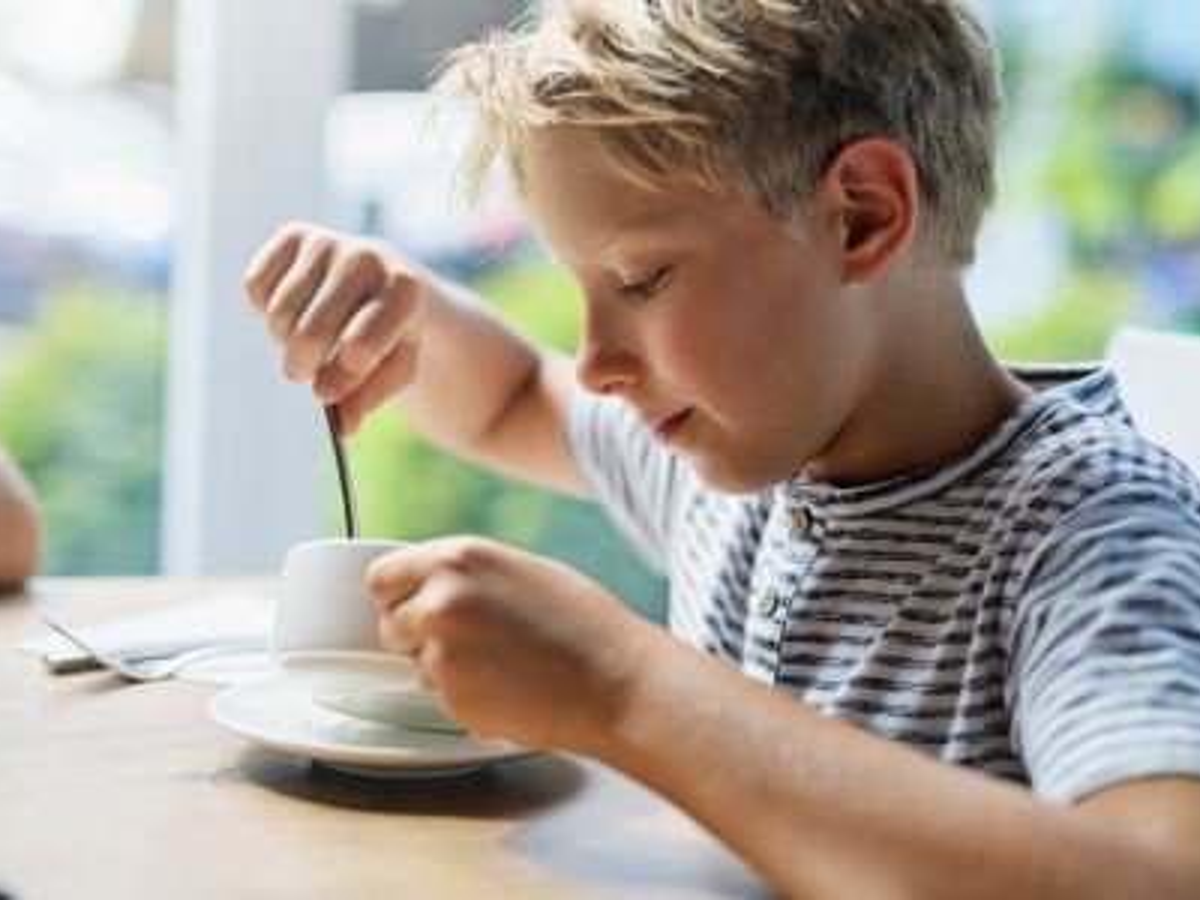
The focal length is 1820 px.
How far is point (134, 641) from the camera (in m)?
1.018
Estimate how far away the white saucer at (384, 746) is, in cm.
82.2
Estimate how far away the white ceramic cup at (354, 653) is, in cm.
81.6
